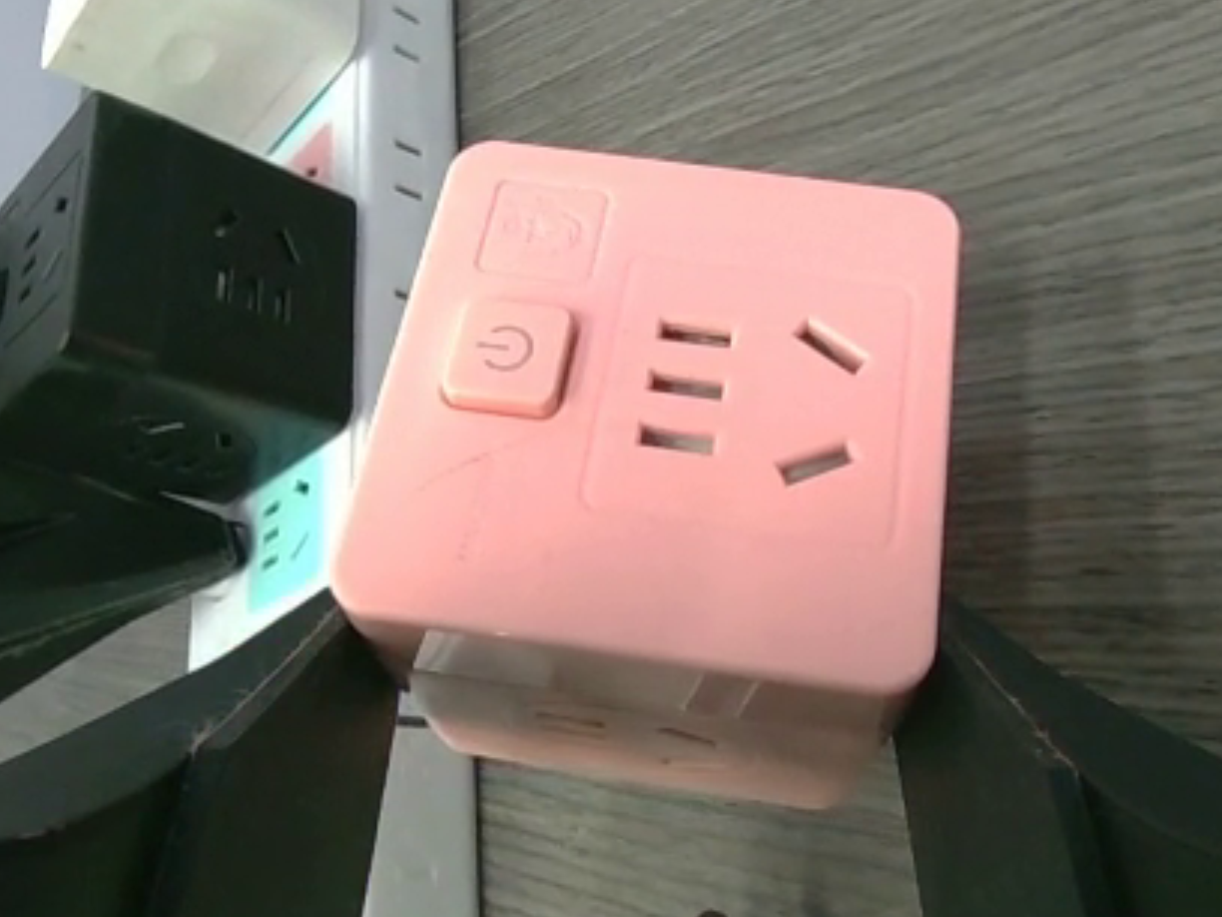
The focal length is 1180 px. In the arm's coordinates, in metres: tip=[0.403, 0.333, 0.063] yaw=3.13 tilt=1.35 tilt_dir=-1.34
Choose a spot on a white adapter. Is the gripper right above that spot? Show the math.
White adapter: pixel (196, 10)
Where the gripper would land: (861, 667)
Gap right in the picture ~ -0.116 m
Gap up in the picture ~ 0.155 m
Picture right, in the arm's axes = (cos(yaw), sin(yaw)) = (cos(3.13), sin(3.13)) = (-1.000, 0.012)
Picture up, in the arm's axes = (-sin(yaw), cos(yaw)) = (-0.012, -1.000)
Move = gap right * picture right + gap up * picture up = -0.116 * (-1.000, 0.012) + 0.155 * (-0.012, -1.000) = (0.114, -0.156) m
Target = tip + move = (0.403, 0.333) + (0.114, -0.156) = (0.517, 0.177) m
Distance to move = sqrt(0.114**2 + (-0.156)**2) = 0.193 m
Lined up (within 0.02 m)? 0.193 >= 0.02, so no
